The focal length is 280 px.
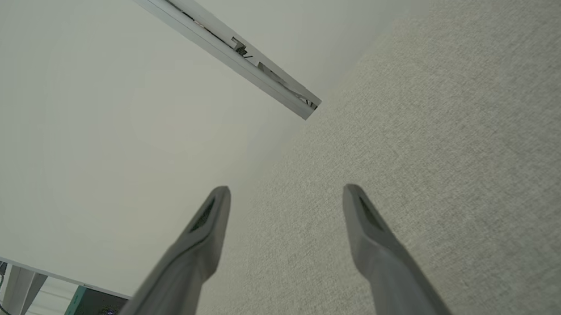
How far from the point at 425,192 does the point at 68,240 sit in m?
1.070

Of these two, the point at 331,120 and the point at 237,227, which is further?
the point at 237,227

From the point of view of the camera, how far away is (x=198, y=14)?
0.601 meters

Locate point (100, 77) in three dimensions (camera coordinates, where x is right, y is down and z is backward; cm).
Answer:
(-41.5, -18.4, -64.5)

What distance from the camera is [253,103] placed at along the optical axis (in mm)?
710

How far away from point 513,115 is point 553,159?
0.038 m

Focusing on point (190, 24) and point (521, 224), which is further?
point (190, 24)

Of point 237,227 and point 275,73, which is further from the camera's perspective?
point 275,73

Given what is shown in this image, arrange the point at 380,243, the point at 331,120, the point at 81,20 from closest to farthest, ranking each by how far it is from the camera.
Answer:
the point at 380,243, the point at 331,120, the point at 81,20

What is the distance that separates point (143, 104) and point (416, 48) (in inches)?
24.44

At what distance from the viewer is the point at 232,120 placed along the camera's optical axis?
2.382 feet

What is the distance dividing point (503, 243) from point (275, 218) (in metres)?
0.224

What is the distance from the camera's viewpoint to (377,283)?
75 mm

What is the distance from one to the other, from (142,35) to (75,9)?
135 millimetres

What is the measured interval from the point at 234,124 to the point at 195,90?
12.6cm

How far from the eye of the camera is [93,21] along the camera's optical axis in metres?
0.590

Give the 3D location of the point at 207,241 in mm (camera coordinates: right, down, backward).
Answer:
(-21, 24, -78)

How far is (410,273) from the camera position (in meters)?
0.068

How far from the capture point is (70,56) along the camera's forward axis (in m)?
0.618

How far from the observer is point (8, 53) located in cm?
60.1

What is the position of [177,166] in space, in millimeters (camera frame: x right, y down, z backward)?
(-286, 25, -777)

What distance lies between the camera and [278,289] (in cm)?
24.9

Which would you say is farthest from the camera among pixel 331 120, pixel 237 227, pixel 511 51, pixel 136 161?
pixel 136 161
